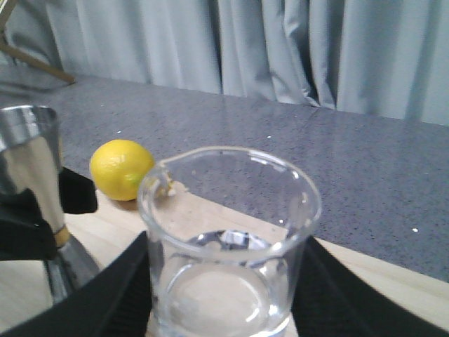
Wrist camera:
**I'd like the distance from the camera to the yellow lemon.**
34.0 centimeters

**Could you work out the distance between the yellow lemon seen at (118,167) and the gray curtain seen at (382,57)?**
42.5 centimeters

